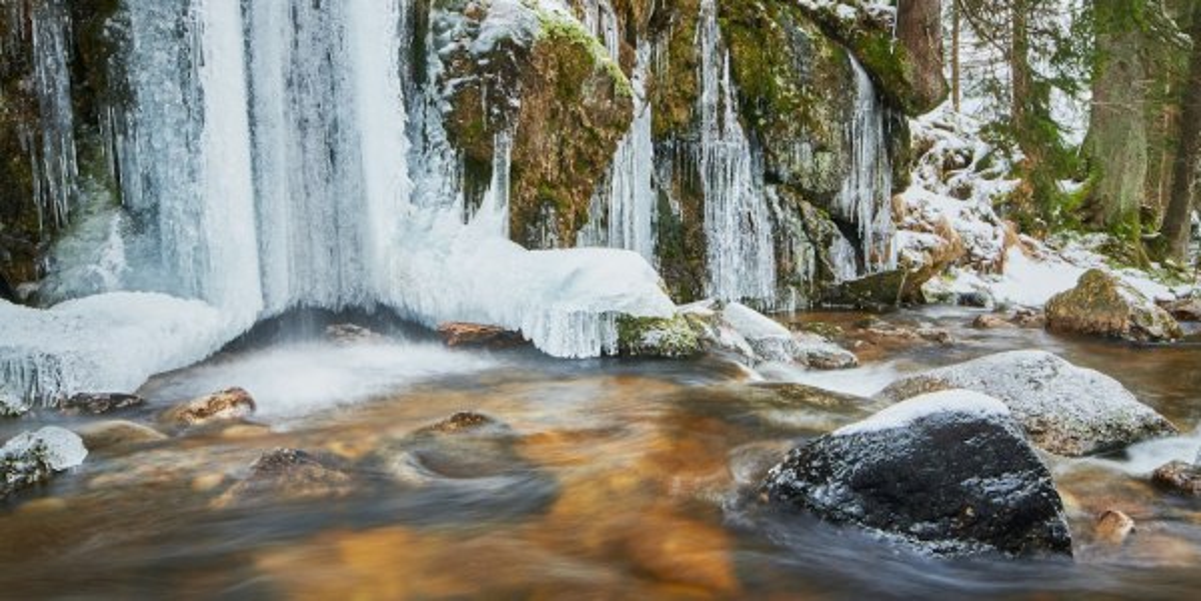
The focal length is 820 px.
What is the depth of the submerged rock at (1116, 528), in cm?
346.5
